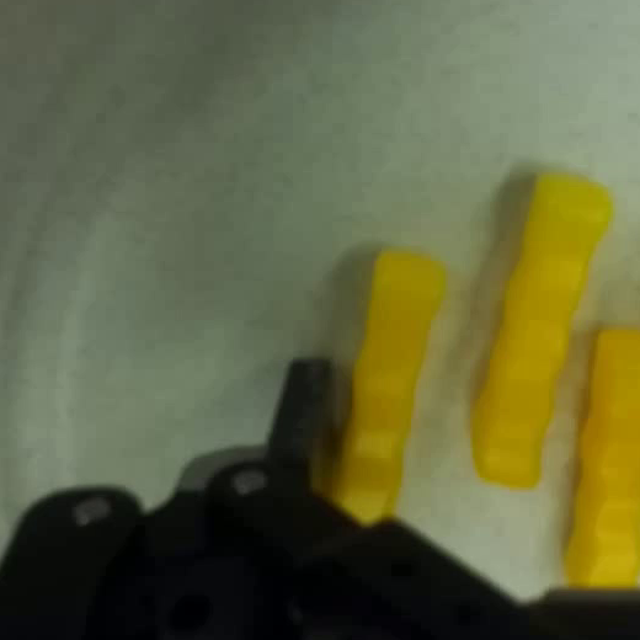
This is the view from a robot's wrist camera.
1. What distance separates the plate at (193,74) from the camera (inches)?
I'd say 5.7 in.
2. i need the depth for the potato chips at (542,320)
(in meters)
Roughly 0.154 m from the viewpoint.
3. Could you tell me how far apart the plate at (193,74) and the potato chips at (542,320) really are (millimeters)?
Approximately 70 mm.
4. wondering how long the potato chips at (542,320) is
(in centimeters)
My estimate is 5.6 cm.
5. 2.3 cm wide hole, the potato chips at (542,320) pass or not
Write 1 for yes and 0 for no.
1
